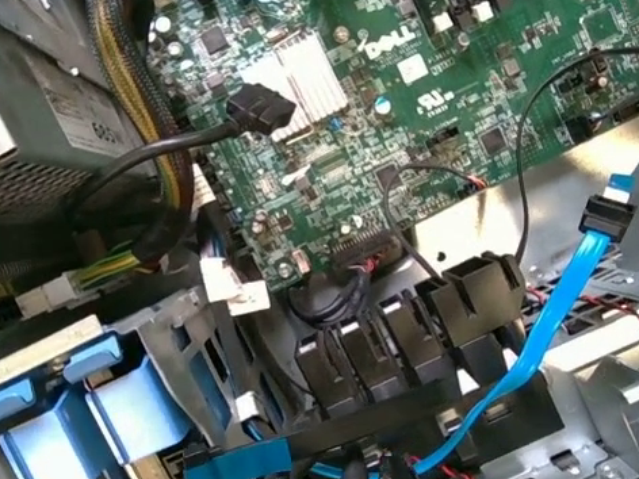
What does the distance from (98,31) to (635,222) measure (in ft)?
0.783

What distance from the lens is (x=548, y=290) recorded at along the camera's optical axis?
0.292 m

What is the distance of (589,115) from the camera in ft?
0.913

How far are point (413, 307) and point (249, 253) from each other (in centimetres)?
10.1

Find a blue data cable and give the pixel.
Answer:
(553, 305)

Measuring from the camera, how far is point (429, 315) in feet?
0.740

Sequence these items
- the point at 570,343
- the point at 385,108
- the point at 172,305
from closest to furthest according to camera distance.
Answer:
the point at 172,305 → the point at 570,343 → the point at 385,108

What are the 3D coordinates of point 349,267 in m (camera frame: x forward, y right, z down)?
(0.292, 0.016, 0.015)

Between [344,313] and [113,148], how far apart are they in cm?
14.1

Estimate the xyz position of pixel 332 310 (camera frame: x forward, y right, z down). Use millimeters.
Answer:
(285, 7, 38)

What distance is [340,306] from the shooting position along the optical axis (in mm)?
284

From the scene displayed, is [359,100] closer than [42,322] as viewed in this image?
No

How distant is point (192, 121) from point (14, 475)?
0.191 m

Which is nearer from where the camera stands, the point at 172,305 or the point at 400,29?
the point at 172,305

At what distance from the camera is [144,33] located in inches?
9.32

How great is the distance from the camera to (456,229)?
31.5 cm

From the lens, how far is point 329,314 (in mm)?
286

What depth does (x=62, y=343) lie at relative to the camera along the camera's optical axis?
0.517ft
